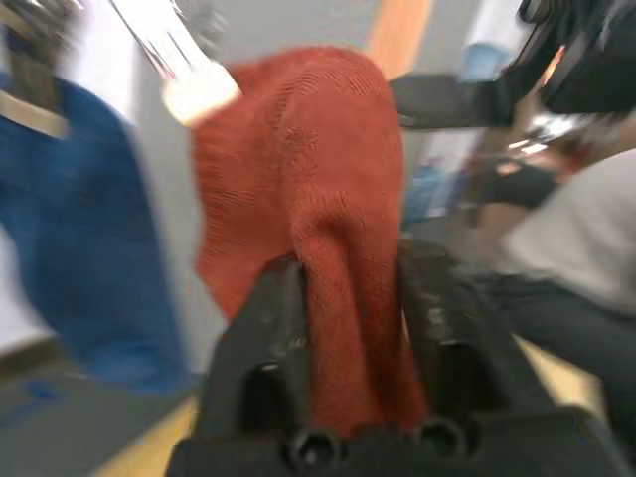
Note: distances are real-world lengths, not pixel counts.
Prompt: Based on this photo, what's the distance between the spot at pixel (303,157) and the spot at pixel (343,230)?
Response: about 0.8 in

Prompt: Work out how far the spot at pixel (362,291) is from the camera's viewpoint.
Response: about 3.3 in

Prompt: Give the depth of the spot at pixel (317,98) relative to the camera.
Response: about 3.6 in

